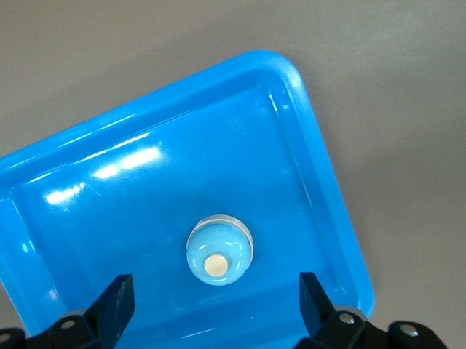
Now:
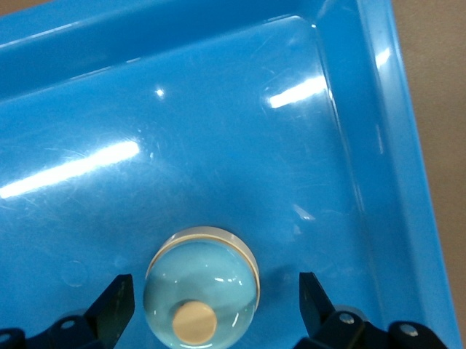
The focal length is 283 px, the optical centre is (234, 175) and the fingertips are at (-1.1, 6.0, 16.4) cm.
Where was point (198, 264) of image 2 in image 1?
[215, 235]
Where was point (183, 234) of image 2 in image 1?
[206, 220]
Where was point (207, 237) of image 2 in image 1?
[220, 220]
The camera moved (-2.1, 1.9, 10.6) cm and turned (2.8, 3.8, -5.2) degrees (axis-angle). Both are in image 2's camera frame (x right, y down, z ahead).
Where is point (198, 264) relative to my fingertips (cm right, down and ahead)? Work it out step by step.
In image 1: (215, 235)
Lens distortion: small
Without the rotation = (215, 235) rotated by (-2.8, -3.8, 5.2) degrees = (190, 247)
Parallax in y = 247 - 264 = -17 px
Pixels from centre = 247 - 175 = 72 px
Depth = (focal length * move down - pixels from centre * move ahead) / parallax = (283 * 1.9 - 72 * 10.6) / (-17) = (537.7 - 763.2) / (-17) = -225.5 / (-17) = 13.3 cm
Right of the camera = (x - centre x) * depth / focal length = (198 - 234) * 13.3 / 283 = -1.7 cm
Down from the camera = (y - centre y) * depth / focal length = (264 - 175) * 13.3 / 283 = 4.2 cm
From the fingertips = (right, down, depth) - fingertips = (-1.7, 4.2, 13.3) - (-1.1, 6.0, 16.4) = (-0.6, -1.8, -3.1) cm
Is that point where the fingertips would close? no
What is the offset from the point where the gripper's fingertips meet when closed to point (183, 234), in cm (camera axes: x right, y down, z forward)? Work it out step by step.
In image 1: (206, 220)
Lens distortion: small
Without the rotation = (206, 220) rotated by (-2.8, -3.8, 5.2) degrees = (182, 231)
Parallax in y = 231 - 234 = -3 px, too small to triangulate
Depth by eye: about 15.5 cm
Right of the camera = (x - centre x) * depth / focal length = (183 - 234) * 15.5 / 283 = -2.8 cm
Down from the camera = (y - centre y) * depth / focal length = (234 - 175) * 15.5 / 283 = 3.2 cm
From the fingertips = (right, down, depth) - fingertips = (-2.8, 3.2, 15.5) - (-1.1, 6.0, 16.4) = (-1.7, -2.8, -0.9) cm
Is that point where the fingertips would close? no
